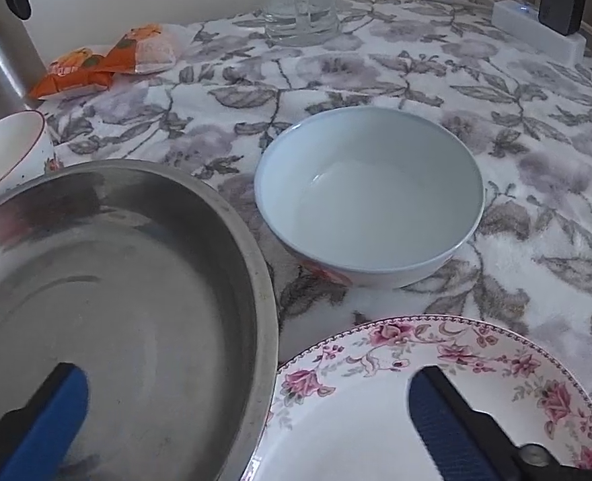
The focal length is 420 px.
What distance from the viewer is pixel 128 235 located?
0.22 m

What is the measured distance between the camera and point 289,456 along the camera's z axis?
0.532 feet

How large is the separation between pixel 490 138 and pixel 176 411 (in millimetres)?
271

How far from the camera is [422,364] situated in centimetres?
18.1

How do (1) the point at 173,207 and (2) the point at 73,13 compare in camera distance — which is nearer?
(1) the point at 173,207

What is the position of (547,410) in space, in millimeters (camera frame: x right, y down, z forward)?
(118, 76, 153)

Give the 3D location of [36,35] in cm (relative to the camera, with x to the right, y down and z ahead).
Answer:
(-36.8, -30.7, 46.4)

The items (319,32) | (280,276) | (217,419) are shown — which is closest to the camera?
(217,419)

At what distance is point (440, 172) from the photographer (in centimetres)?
21.4

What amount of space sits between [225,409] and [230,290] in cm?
5.1

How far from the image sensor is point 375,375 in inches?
7.12

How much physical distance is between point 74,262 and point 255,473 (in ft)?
0.51

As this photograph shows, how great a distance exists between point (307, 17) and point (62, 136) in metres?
0.27

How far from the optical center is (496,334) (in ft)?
0.55

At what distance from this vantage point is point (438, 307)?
207 millimetres

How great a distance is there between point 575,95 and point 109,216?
0.41 meters

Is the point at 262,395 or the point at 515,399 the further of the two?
the point at 515,399

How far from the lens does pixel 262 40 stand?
0.42m

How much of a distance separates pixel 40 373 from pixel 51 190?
0.11m

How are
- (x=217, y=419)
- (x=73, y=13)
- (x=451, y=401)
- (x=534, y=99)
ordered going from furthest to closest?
(x=73, y=13), (x=534, y=99), (x=217, y=419), (x=451, y=401)

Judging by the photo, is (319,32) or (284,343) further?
(319,32)

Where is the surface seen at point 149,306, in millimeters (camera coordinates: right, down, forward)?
(-72, 33, 193)

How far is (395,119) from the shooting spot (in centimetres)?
22.8
